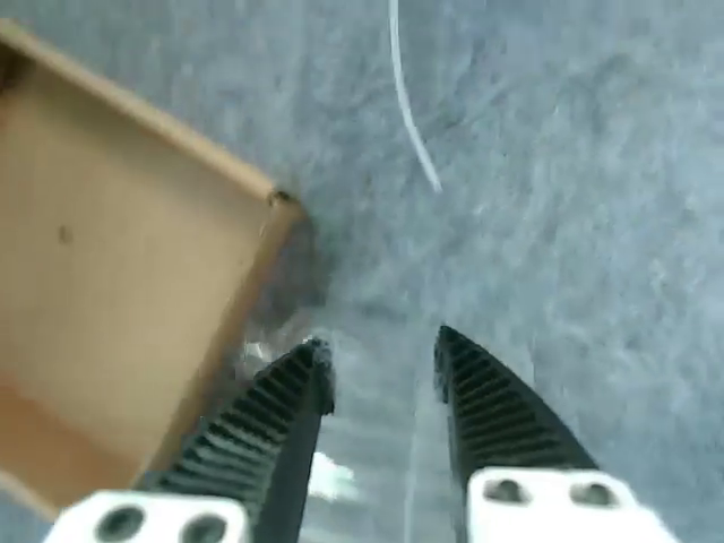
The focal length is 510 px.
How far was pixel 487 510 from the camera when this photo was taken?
0.074 metres

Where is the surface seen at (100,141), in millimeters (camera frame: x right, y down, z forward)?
(-115, -57, 226)

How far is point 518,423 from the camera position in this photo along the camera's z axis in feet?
0.315

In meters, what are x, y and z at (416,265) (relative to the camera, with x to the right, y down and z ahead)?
(0.023, -0.002, 0.211)

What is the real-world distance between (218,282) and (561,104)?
157mm

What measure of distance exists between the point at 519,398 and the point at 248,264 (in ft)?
0.359

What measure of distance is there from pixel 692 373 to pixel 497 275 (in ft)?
0.270

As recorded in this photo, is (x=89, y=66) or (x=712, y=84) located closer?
(x=712, y=84)

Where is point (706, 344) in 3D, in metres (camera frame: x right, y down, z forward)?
(0.132, 0.028, 0.196)

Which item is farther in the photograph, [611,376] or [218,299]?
[218,299]

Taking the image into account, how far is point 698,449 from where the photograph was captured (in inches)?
7.78

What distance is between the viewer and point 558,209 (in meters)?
0.201

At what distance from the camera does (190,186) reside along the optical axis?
22.1 cm

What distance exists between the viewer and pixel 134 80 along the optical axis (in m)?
0.226

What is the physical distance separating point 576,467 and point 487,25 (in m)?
0.173

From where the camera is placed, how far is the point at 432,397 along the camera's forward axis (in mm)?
213

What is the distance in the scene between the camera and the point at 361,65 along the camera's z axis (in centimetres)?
20.9

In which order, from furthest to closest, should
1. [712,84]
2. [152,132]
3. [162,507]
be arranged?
[152,132], [712,84], [162,507]

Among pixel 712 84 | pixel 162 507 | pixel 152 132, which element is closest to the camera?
pixel 162 507

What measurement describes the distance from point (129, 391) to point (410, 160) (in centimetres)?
16.2

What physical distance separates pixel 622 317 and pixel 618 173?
0.182 ft

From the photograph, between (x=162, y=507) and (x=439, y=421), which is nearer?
(x=162, y=507)

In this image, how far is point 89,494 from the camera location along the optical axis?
209mm
